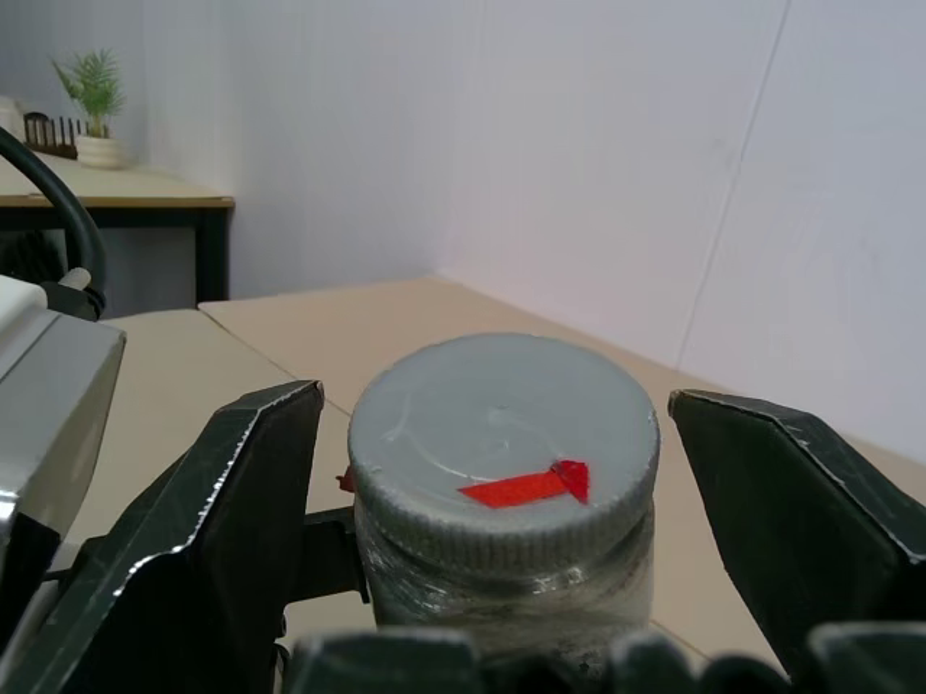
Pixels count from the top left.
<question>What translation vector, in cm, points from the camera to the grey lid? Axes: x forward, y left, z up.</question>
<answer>(8.0, -0.3, -0.9)</answer>
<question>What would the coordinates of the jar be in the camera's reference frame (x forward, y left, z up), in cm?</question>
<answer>(6.7, -1.1, -2.7)</answer>
